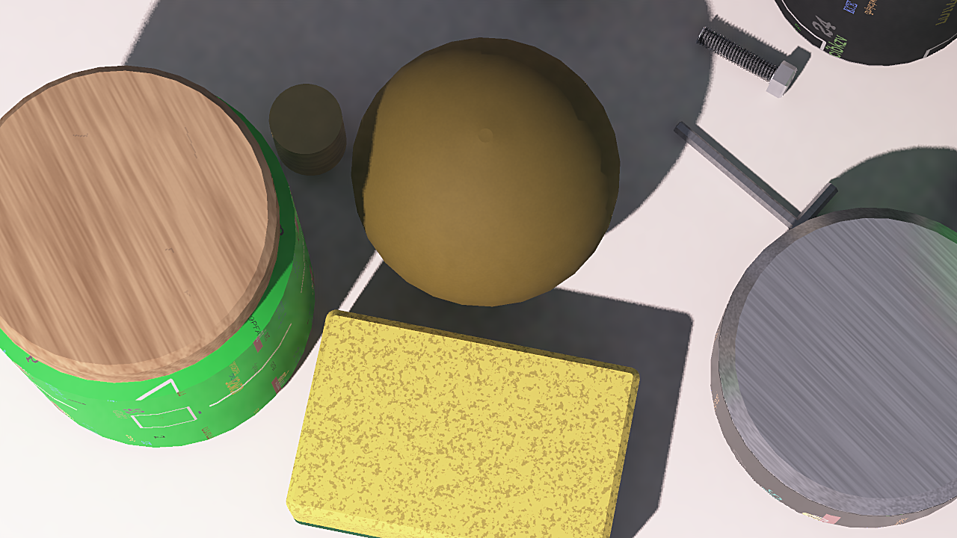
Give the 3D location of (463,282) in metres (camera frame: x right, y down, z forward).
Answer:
(-0.004, 0.003, 0.677)

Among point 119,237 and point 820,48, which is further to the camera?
point 820,48

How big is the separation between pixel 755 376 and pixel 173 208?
0.544 feet

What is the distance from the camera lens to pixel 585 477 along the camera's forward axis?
2.252 feet

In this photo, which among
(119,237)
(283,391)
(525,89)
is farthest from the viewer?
(283,391)

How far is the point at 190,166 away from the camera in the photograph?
24.90 inches

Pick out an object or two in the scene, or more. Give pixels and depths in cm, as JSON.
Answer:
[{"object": "hex key", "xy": [751, 185], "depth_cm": 73.1}, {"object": "ball", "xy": [485, 172], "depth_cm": 66.1}]

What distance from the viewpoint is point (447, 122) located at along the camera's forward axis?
0.664m

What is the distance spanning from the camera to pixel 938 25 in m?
0.708

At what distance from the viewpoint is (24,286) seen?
0.626 meters

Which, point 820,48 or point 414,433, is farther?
point 820,48

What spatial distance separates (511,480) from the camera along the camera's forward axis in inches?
27.02

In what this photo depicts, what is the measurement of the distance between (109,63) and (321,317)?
9.8 cm

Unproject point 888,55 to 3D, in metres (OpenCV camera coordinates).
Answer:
(0.117, -0.061, 0.728)

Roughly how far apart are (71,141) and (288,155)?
0.322 feet

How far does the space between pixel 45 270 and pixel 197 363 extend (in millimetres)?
44

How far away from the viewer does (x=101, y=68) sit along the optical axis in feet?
2.099

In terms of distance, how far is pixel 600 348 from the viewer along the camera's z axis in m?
0.724
